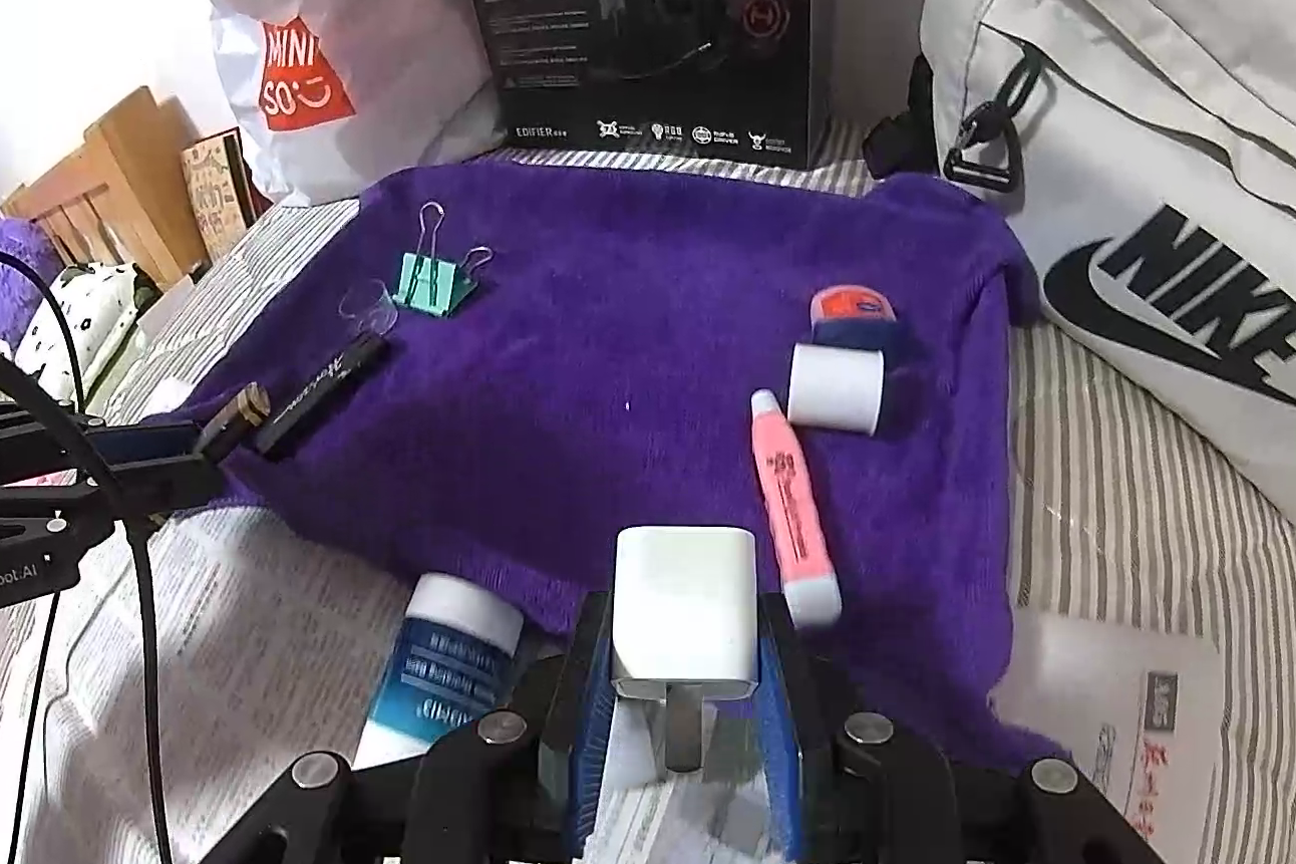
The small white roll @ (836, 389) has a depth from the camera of 20.0 cm.
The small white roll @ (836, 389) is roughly 3.1 cm across.
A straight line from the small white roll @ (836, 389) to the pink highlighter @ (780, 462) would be 3.1 cm long.
